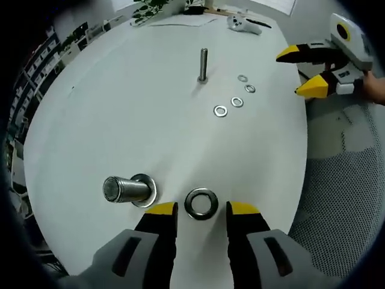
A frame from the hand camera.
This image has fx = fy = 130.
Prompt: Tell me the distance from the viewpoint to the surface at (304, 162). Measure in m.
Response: 0.145 meters

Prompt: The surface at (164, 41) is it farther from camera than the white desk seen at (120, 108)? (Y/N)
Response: Y

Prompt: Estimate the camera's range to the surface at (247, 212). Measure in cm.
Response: 8.7 centimeters

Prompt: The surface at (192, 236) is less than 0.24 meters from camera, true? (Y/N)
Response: Y

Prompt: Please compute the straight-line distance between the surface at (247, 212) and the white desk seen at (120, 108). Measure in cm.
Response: 21.7 centimeters

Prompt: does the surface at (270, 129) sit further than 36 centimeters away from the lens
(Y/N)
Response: N

